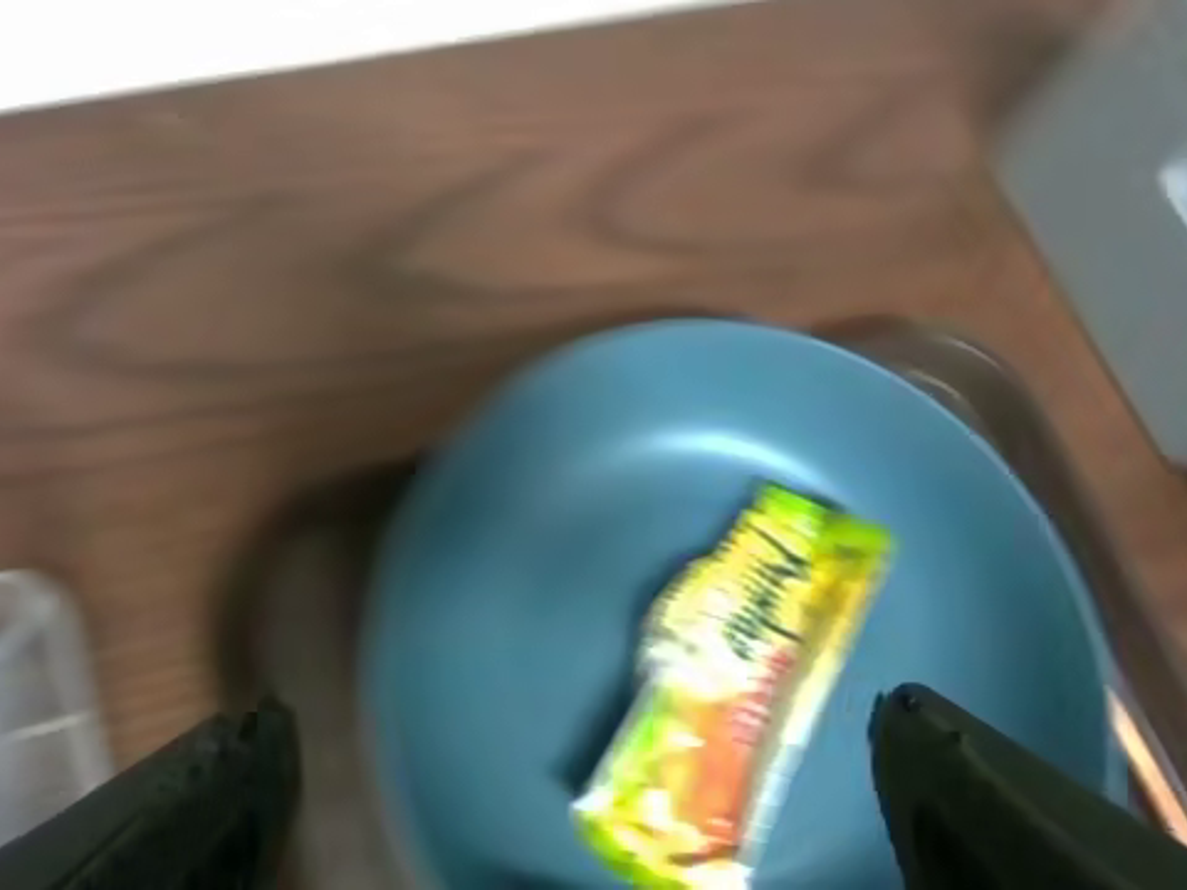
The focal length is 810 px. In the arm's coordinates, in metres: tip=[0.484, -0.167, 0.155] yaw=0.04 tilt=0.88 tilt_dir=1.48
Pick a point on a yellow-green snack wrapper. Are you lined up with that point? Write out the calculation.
Yellow-green snack wrapper: at (757, 616)
Where the gripper would land if it went straight down: (493, 767)
Gap right in the image ≈ 0.078 m
Gap up in the image ≈ 0.043 m
Image right, in the arm's axes = (cos(yaw), sin(yaw)) = (cos(0.04), sin(0.04)) = (0.999, 0.040)
Image up, in the arm's axes = (-sin(yaw), cos(yaw)) = (-0.040, 0.999)
Move = gap right * image right + gap up * image up = 0.078 * (0.999, 0.040) + 0.043 * (-0.040, 0.999) = (0.076, 0.046) m
Target = tip + move = (0.484, -0.167) + (0.076, 0.046) = (0.560, -0.121) m
Distance to move = sqrt(0.076^2 + 0.046^2) = 0.089 m
Lined up (within 0.02 m)? 0.089 >= 0.02, so no
